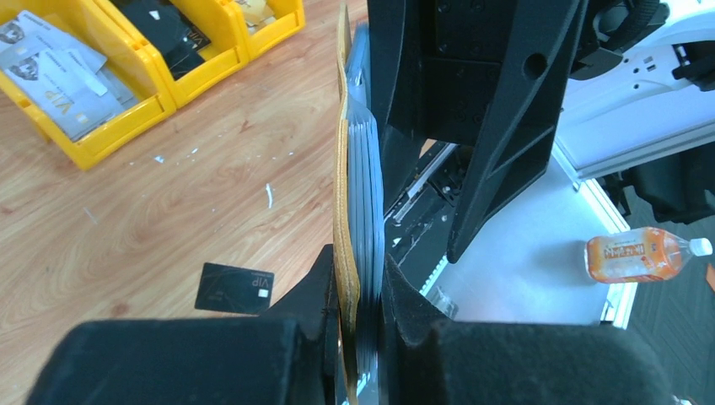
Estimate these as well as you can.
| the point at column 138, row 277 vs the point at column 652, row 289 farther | the point at column 652, row 289 |
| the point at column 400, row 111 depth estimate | 167 millimetres |
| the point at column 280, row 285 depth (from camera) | 462 millimetres |
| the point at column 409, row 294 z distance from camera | 93 millimetres |
